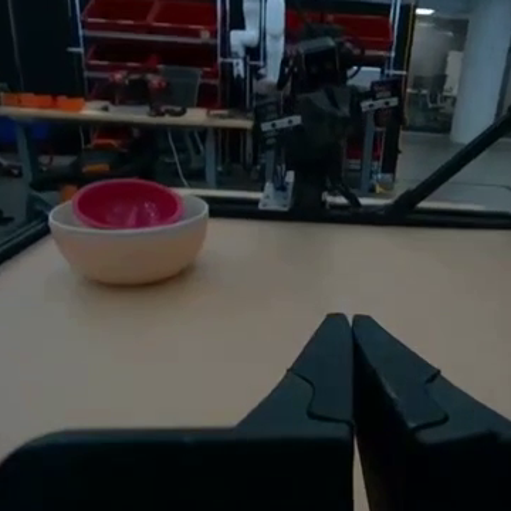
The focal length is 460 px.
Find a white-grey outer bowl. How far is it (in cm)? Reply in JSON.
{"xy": [129, 244], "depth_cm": 47.1}
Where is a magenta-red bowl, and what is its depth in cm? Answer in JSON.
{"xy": [125, 203], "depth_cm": 55.5}
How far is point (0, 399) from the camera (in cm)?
33.7
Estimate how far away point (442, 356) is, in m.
0.425
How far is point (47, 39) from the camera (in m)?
3.418
